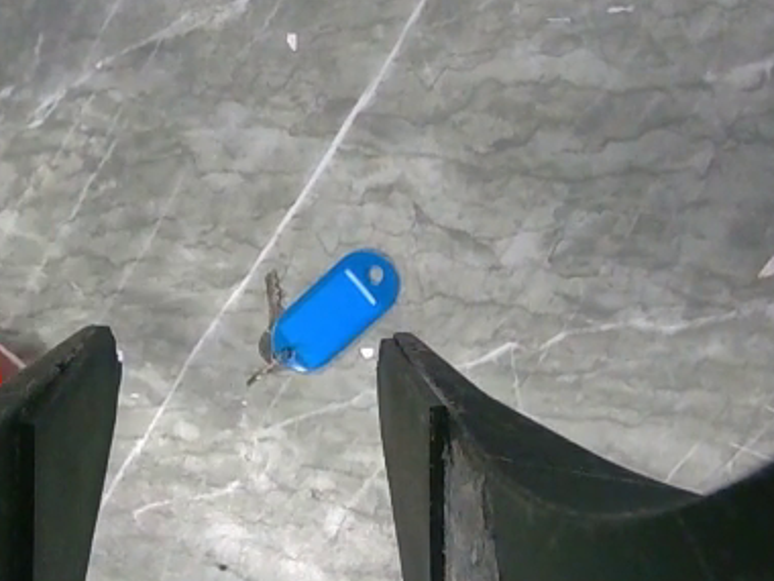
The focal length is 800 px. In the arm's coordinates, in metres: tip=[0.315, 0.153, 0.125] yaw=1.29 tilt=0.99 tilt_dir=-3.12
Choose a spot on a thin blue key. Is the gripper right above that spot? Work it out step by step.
Thin blue key: pixel (355, 294)
Spot straight below the gripper: (418, 315)
Offset right in the image: about -0.020 m
Offset up in the image: about 0.007 m
Image right, in the arm's axes = (cos(yaw), sin(yaw)) = (cos(1.29), sin(1.29)) = (0.277, 0.961)
Image up, in the arm's axes = (-sin(yaw), cos(yaw)) = (-0.961, 0.277)
Move = offset right * image right + offset up * image up = -0.020 * (0.277, 0.961) + 0.007 * (-0.961, 0.277) = (-0.012, -0.017) m
Goal = tip + move = (0.315, 0.153) + (-0.012, -0.017) = (0.303, 0.136) m
Distance to move = sqrt((-0.012)^2 + (-0.017)^2) = 0.021 m
Lined up (within 0.02 m)? 0.021 >= 0.02, so no
